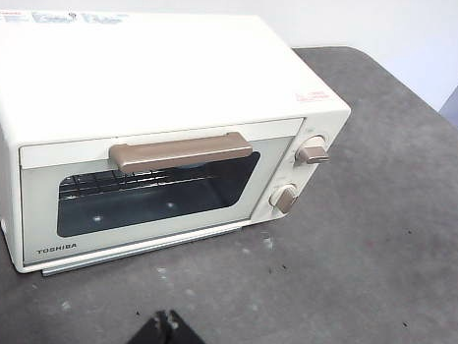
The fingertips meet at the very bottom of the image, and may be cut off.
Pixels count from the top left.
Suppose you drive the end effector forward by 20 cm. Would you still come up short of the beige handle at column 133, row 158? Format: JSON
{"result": true}

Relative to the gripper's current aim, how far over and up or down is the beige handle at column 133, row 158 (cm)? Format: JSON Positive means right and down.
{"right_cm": -2.8, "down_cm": 0.0}

